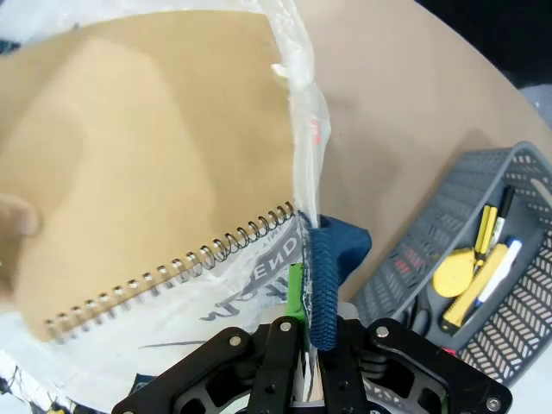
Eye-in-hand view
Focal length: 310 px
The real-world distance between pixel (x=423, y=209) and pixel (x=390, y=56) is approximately 20 cm.
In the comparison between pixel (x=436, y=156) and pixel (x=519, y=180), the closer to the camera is pixel (x=519, y=180).
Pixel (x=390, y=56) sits 34 cm from the camera.
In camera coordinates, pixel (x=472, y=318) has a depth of 36 cm.
